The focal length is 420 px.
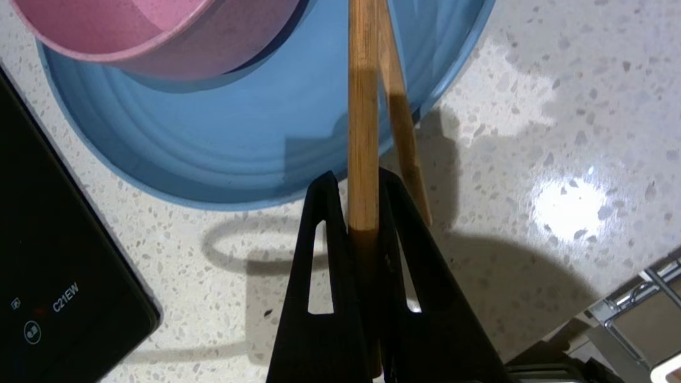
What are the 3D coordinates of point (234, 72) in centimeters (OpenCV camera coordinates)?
(-4.8, -5.4, 19.0)

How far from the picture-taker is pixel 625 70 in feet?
0.494

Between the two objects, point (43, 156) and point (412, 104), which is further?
point (43, 156)

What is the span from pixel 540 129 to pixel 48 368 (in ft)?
0.855

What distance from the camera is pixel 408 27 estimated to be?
0.168 m

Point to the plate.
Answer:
(250,142)

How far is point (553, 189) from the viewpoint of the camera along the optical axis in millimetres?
154

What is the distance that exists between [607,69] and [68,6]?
21.0cm

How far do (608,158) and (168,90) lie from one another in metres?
0.186

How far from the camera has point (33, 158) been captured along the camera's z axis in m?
0.219

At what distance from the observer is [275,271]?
0.602 ft

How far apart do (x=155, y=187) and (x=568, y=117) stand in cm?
16.1

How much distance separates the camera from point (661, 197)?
5.62 inches

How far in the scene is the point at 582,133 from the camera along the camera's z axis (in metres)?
0.153

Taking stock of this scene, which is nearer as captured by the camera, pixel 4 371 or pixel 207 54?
pixel 207 54

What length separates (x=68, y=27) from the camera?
161 mm

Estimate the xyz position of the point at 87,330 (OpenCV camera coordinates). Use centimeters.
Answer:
(-12.9, 7.0, 20.4)
